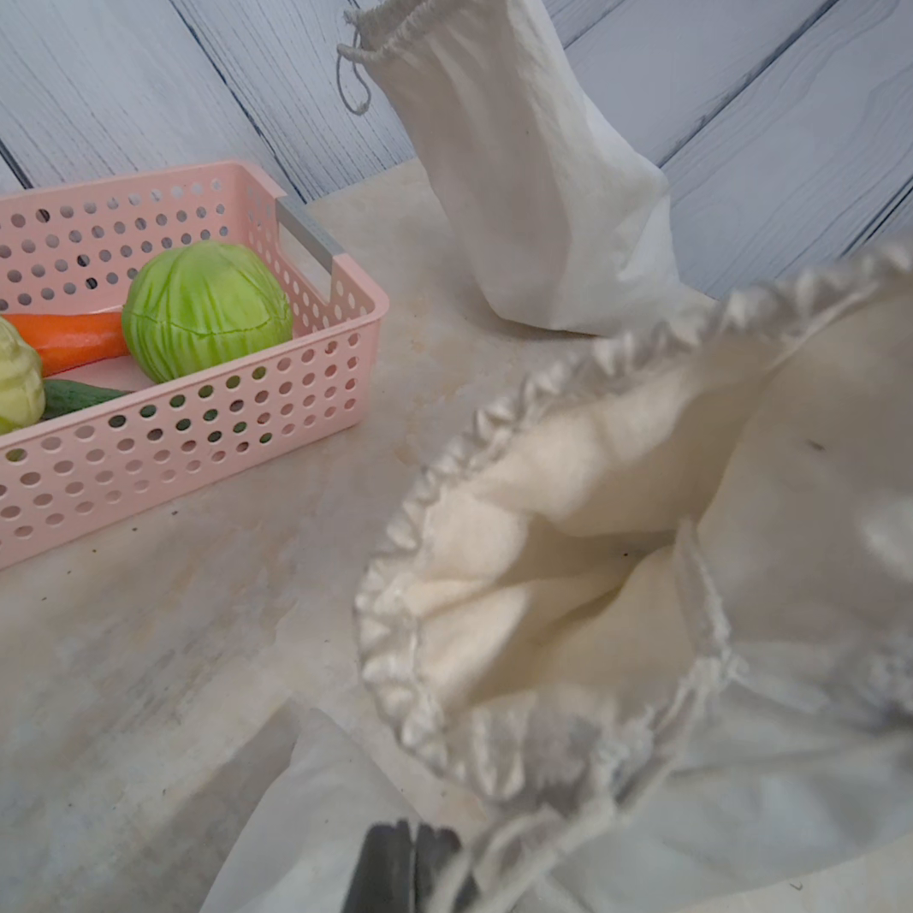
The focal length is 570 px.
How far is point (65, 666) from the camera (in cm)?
26.5
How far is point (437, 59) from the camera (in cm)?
31.5
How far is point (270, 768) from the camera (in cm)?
25.0
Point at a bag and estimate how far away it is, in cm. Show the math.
Pixel: (548, 192)
Endpoints: (444, 209), (601, 115)
Apparent size = √((601 - 444)² + (209 - 115)²) = 183 px
True size ≈ 11.0 cm
Depth = focal length × true size / apparent size = 570 × 11.0 / 183 = 34.3 cm
